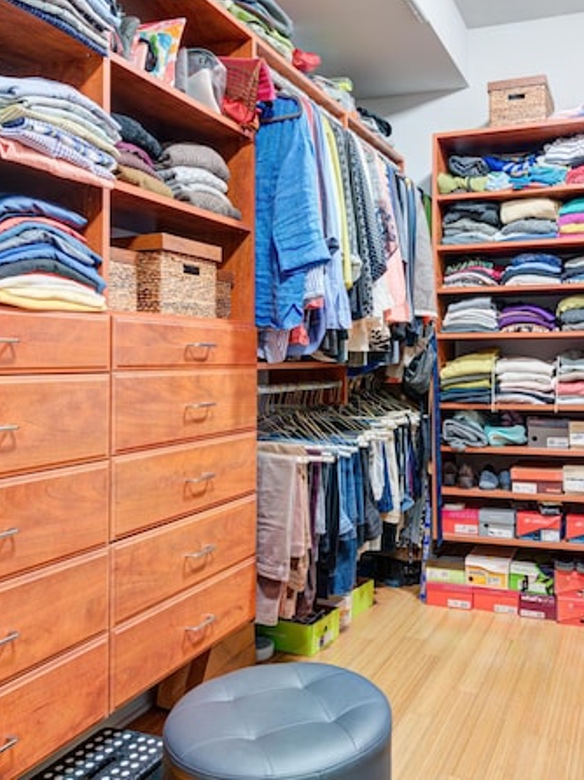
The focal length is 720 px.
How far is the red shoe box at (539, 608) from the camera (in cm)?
326.6
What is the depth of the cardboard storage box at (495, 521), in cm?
341.8
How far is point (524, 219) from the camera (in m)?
3.404
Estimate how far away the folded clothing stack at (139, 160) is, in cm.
186.1
